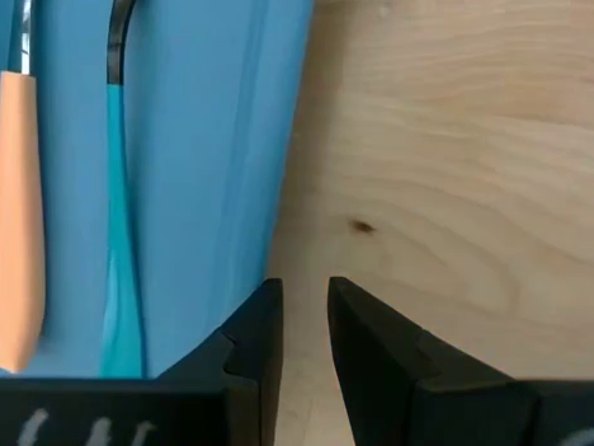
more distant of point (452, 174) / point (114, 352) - point (114, 352)
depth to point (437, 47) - 4.0 inches
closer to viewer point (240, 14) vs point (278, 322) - point (278, 322)
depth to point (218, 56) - 4.5 inches
